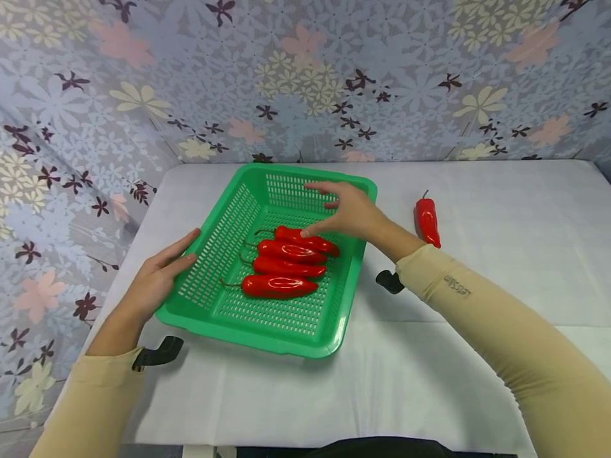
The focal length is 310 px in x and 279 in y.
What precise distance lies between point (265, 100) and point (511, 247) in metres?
0.548

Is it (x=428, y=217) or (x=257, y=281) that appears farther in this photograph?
(x=428, y=217)

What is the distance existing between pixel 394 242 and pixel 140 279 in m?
0.343

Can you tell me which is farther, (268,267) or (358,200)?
(268,267)

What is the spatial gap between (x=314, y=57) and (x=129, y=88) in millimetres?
338

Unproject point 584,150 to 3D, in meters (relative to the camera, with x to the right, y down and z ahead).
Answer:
(0.632, -0.198, 0.651)

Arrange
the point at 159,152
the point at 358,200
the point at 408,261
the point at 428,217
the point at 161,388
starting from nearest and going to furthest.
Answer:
the point at 408,261 → the point at 358,200 → the point at 161,388 → the point at 428,217 → the point at 159,152

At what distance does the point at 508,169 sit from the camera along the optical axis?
2.235 feet

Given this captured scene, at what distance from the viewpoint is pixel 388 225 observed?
1.278 feet

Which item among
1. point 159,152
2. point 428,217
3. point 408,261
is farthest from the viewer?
point 159,152

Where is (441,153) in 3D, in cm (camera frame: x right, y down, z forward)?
(31.3, -19.2, 68.8)

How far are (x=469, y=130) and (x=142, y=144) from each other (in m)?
0.694

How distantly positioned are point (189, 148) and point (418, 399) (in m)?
0.700

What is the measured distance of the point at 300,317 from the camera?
519 millimetres

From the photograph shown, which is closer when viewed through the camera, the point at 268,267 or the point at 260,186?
the point at 268,267

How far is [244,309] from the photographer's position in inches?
21.16

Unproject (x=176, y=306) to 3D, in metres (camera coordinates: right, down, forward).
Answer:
(-0.183, 0.123, 0.455)

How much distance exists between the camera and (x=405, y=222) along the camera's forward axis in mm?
617

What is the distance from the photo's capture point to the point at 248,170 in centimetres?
59.2

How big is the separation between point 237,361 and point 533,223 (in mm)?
619

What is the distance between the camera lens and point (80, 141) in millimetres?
591

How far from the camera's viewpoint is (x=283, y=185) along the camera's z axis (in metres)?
0.607

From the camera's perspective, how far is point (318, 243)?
560 millimetres
